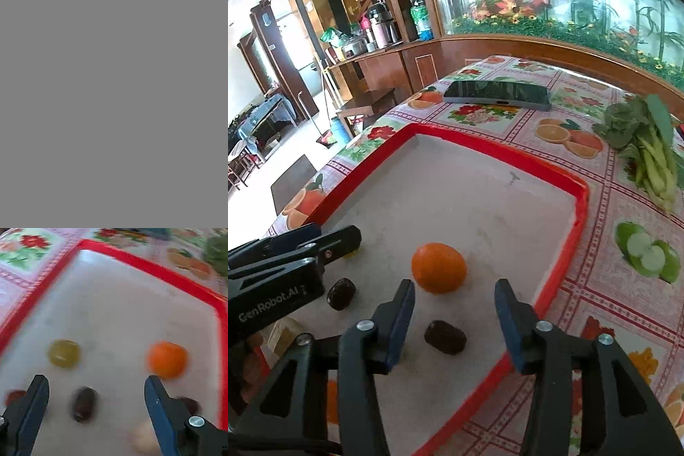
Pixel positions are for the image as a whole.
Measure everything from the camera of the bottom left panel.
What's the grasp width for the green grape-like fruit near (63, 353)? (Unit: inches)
1.0
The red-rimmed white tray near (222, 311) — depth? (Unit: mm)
236
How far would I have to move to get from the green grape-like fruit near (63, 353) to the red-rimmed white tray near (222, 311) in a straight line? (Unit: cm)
19.9
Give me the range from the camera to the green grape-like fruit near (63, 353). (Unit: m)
0.169
